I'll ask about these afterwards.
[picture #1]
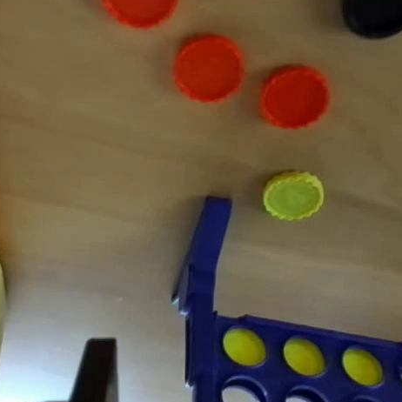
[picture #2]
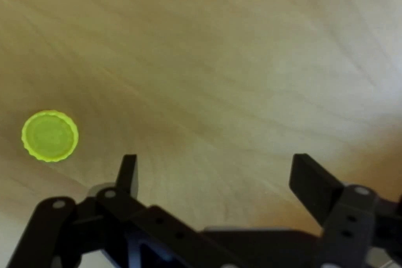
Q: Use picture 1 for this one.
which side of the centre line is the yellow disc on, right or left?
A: right
